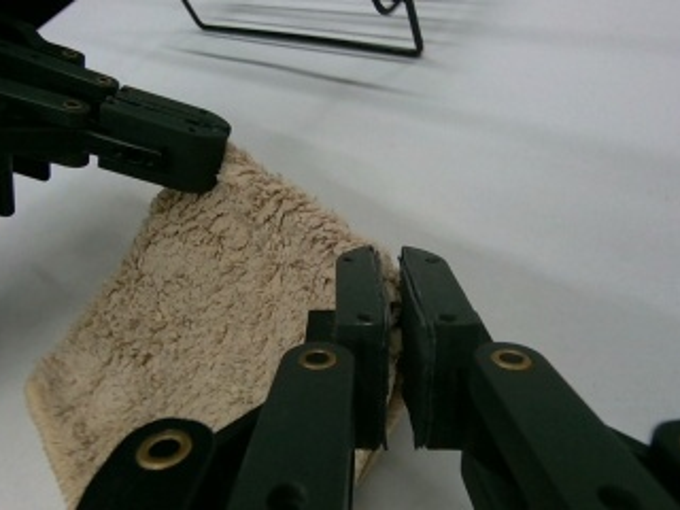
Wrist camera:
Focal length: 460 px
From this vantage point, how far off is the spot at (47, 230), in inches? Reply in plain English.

In this image, the depth of the spot at (47, 230) is roughly 10.5 in.

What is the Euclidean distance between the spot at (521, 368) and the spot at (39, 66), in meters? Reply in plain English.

The distance separating the spot at (521, 368) and the spot at (39, 66) is roughly 0.179 m.

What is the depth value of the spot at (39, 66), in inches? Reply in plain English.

The depth of the spot at (39, 66) is 6.3 in.

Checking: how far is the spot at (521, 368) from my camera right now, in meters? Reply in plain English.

From the lens, the spot at (521, 368) is about 0.066 m away.

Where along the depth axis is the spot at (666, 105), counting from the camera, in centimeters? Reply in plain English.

The range from the camera to the spot at (666, 105) is 17.2 cm.

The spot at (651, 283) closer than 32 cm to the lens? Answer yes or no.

Yes

